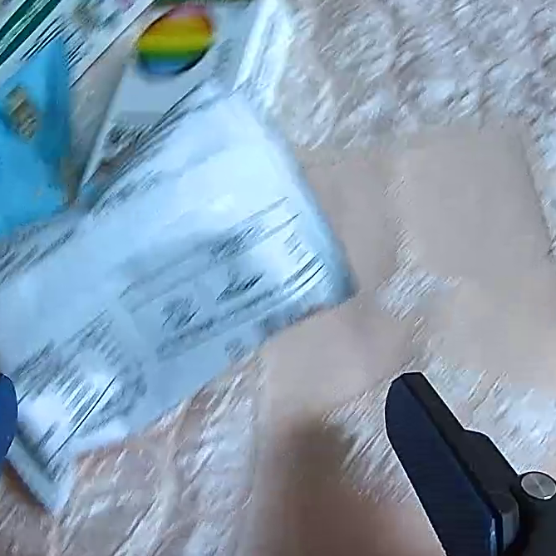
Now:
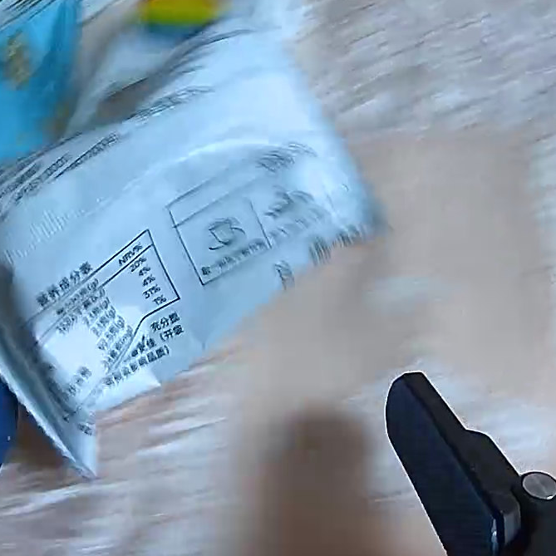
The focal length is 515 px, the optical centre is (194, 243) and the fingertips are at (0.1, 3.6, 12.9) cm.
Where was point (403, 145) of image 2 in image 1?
[399, 147]
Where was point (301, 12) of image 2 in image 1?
[289, 27]
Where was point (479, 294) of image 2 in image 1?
[486, 285]
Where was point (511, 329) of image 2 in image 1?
[520, 318]
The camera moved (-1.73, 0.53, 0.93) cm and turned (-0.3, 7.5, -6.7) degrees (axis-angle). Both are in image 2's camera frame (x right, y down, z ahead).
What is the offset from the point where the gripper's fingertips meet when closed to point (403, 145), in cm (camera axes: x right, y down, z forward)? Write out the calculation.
Same point in image 1: (399, 147)
Lens distortion: noticeable, but triangulation still works here
Corrected for the turn = (399, 147) rotated by (0.3, -7.5, 6.7) degrees = (334, 168)
Disparity in x = 334 − 403 = -69 px
Pixels from centre = 334 − 194 = 140 px
Depth = (focal length × move right − pixels from centre × move ahead) ÷ disparity = (515 × (-1.73) − 140 × 0.93) ÷ (-69) = (-890.95 − 130.2) ÷ (-69) = -1021.15 ÷ (-69) = 14.8 cm
Right of the camera ≈ 6.5 cm
Down from the camera ≈ -3.0 cm
Offset = (right, down, depth) − fingertips = (6.5, -3.0, 14.8) − (0.1, 3.6, 12.9) = (6.4, -6.6, 1.9) cm
Would closing now pinch that exact spot? no
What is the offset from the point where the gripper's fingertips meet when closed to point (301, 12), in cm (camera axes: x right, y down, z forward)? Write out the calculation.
Same point in image 1: (289, 27)
Lens distortion: noticeable, but triangulation still works here
Corrected for the turn = (289, 27) rotated by (0.3, -7.5, 6.7) degrees = (245, 36)
Disparity in x = 245 − 301 = -56 px
Pixels from centre = 245 − 194 = 51 px
Depth = (focal length × move right − pixels from centre × move ahead) ÷ disparity = (515 × (-1.73) − 51 × 0.93) ÷ (-56) = (-890.95 − 47.43) ÷ (-56) = -938.38 ÷ (-56) = 16.8 cm
Right of the camera ≈ 3.8 cm
Down from the camera ≈ -8.2 cm
Offset = (right, down, depth) − fingertips = (3.8, -8.2, 16.8) − (0.1, 3.6, 12.9) = (3.7, -11.8, 3.9) cm
Would closing now pinch that exact spot? no
